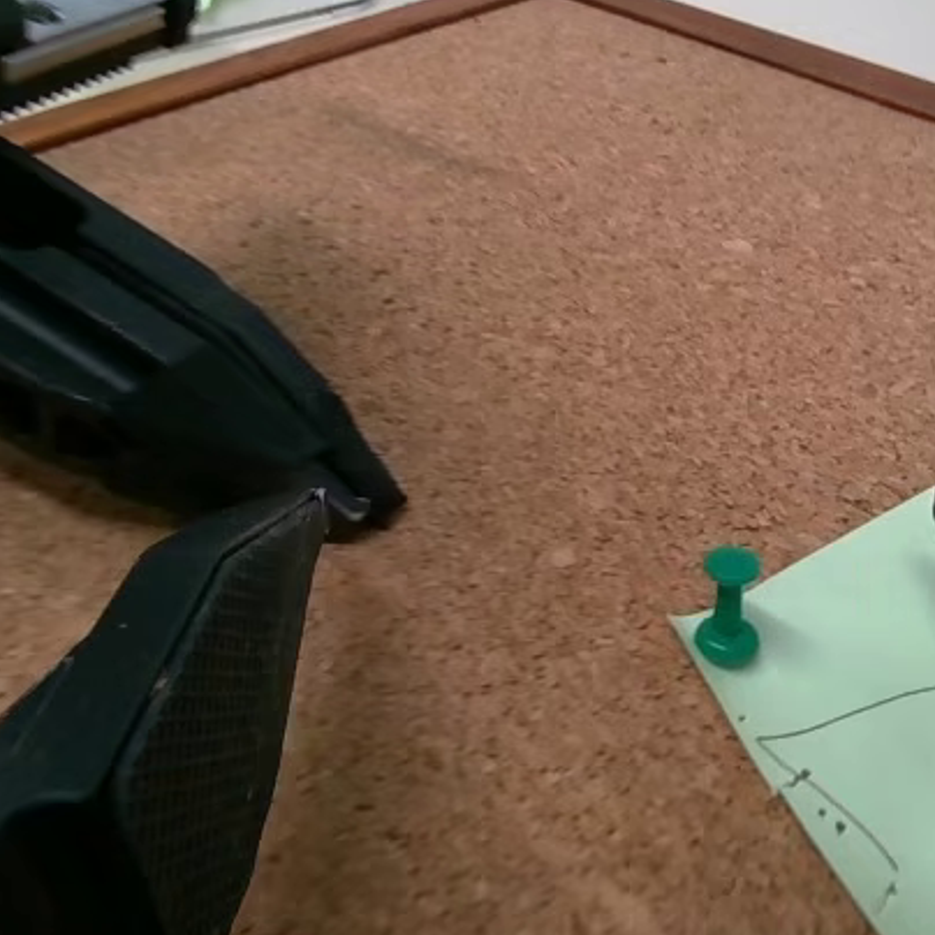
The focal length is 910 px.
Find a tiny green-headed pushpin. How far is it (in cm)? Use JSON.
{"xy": [727, 639], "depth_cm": 10.8}
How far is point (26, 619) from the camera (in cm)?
11.6
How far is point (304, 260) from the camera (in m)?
0.178
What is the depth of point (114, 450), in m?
0.114
